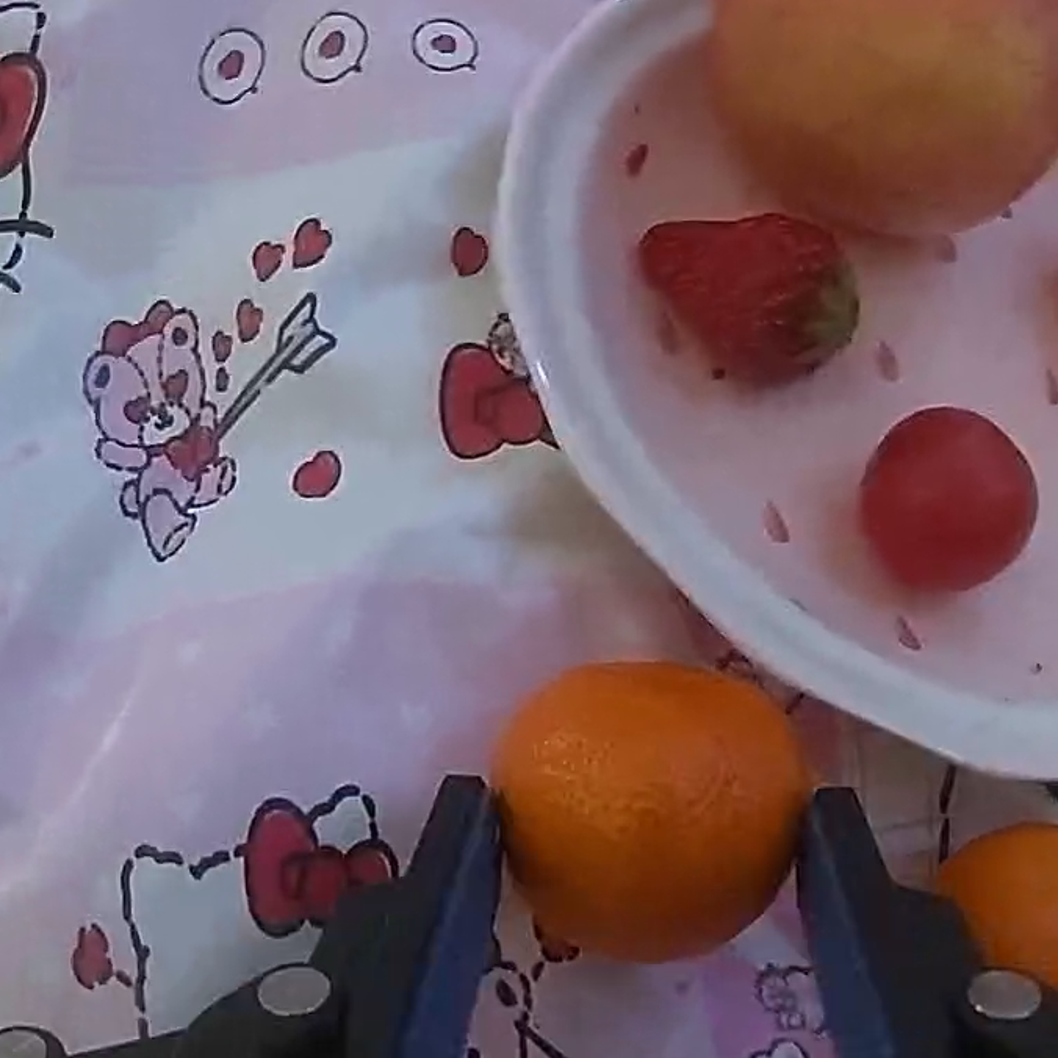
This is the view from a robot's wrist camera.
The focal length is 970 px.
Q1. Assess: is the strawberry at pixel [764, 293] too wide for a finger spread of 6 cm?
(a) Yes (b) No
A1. (b)

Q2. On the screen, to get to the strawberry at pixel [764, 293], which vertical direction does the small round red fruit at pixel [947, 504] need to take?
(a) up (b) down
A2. (a)

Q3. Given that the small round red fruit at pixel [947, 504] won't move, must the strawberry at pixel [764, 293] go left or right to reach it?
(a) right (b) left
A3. (a)

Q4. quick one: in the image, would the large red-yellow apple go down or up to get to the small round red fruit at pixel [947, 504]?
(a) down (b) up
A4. (a)

